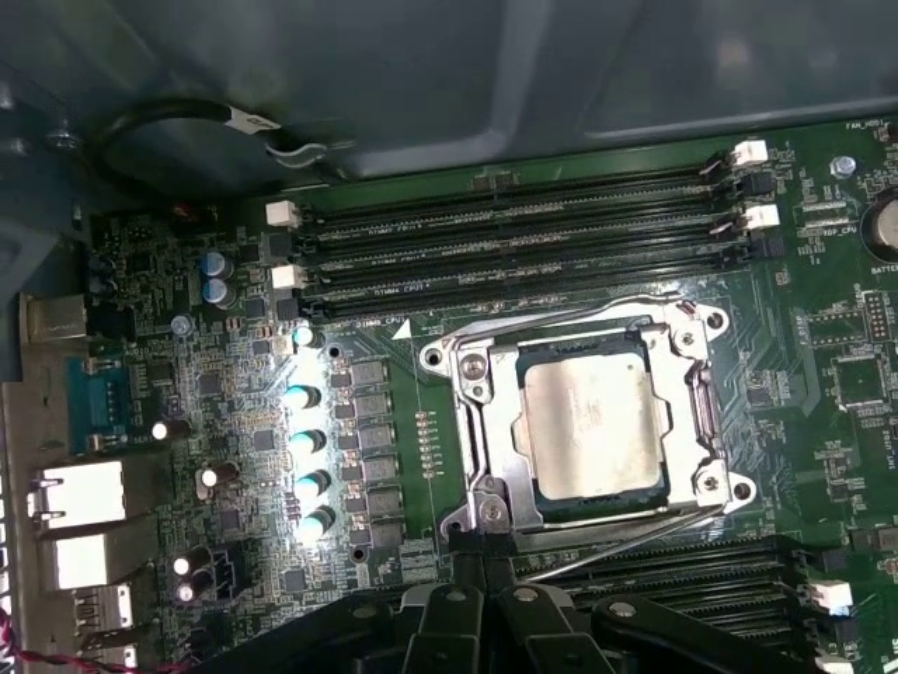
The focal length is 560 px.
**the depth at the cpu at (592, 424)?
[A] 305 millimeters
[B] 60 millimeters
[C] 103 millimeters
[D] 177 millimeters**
[D]

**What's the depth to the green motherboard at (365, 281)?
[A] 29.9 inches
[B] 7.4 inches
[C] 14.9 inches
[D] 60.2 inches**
[B]

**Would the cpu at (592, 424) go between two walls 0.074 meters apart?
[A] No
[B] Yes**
[B]

